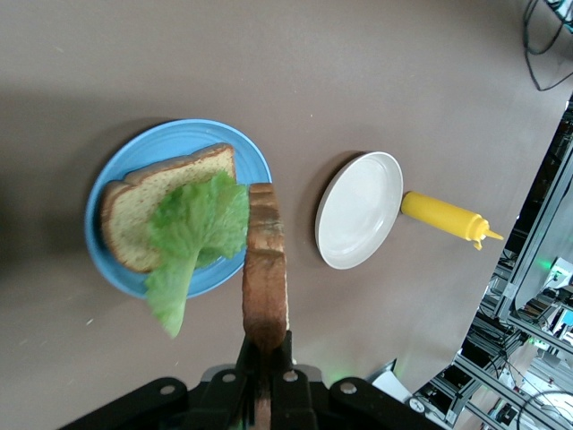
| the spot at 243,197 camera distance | 14.2 inches |
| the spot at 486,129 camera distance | 32.8 inches |
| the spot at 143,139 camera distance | 12.4 inches |
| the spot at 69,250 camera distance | 12.8 inches |
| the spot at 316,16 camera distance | 16.0 inches |
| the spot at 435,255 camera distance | 36.2 inches |
